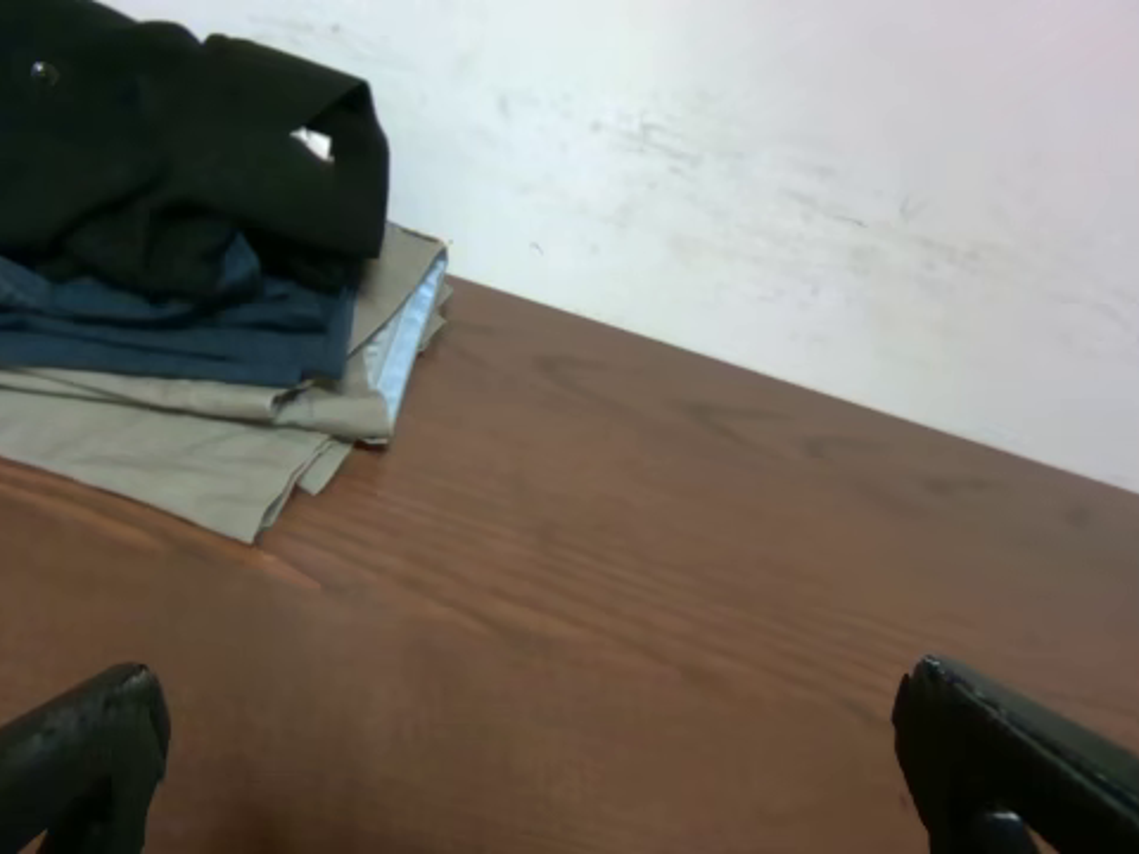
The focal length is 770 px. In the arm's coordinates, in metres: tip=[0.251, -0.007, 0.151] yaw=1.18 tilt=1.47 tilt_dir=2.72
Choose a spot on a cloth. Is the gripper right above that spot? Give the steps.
Cloth: pixel (93, 150)
Spot straight below the gripper: below the image
Error right in the image ≈ -0.191 m
Error up in the image ≈ 0.299 m
Image right, in the arm's axes = (cos(yaw), sin(yaw)) = (cos(1.18), sin(1.18)) = (0.381, 0.925)
Image up, in the arm's axes = (-sin(yaw), cos(yaw)) = (-0.925, 0.381)
Move = error right · image right + error up · image up = -0.191 · (0.381, 0.925) + 0.299 · (-0.925, 0.381) = (-0.349, -0.063) m
New position = tip + move = (0.251, -0.007) + (-0.349, -0.063) = (-0.098, -0.070) m
Distance to move = √((-0.349)² + (-0.063)²) = 0.355 m
Lined up (within 0.02 m)? 0.355 ≥ 0.02, so no
